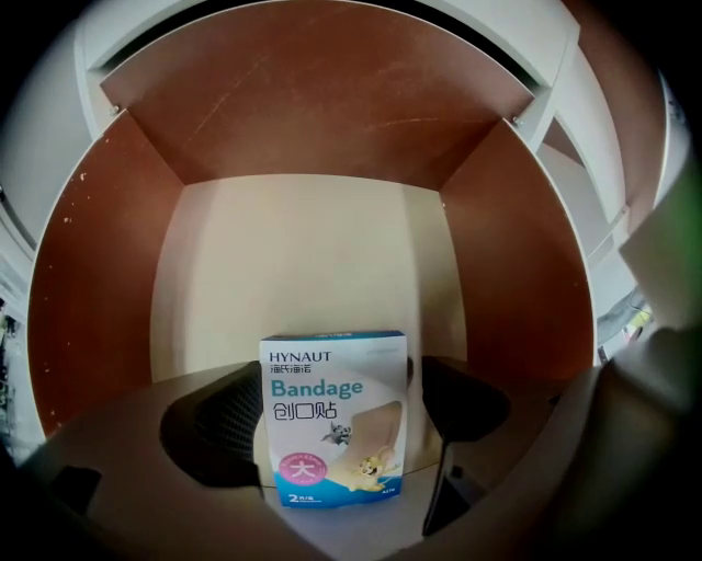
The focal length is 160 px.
depth of pixel x=410, y=283
Answer in mm. No need to be exact.
Answer: That's 125 mm.
depth of pixel x=329, y=162
Answer in mm. No need to be exact.
Answer: That's 124 mm.
depth of pixel x=310, y=251
Answer in mm. No need to be exact.
Answer: That's 119 mm.
depth of pixel x=205, y=254
Answer in mm. No need to be exact.
Answer: That's 107 mm.
depth of pixel x=368, y=282
Answer in mm. No need to be exact.
Answer: That's 120 mm.
depth of pixel x=321, y=262
Answer in mm. No need to be exact.
Answer: That's 119 mm.
Please report the distance between the lens and pixel x=388, y=348. Answer in mm. No need to be exact.
Answer: Roughly 91 mm from the viewpoint.
Pixel x=368, y=282 from pixel x=205, y=254, distance? Answer in mm. No need to be exact.
Answer: Around 131 mm.
